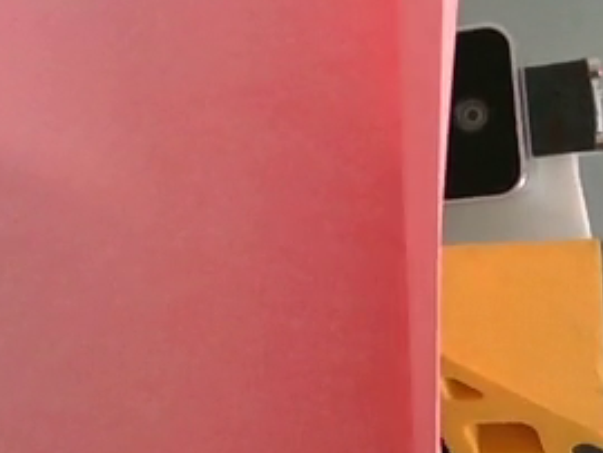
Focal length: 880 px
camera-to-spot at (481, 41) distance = 0.22 meters
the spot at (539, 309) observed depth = 0.13 meters
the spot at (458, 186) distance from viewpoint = 0.21 meters
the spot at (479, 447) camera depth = 0.14 meters
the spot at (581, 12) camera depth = 0.72 meters
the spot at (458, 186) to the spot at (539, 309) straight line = 0.09 meters
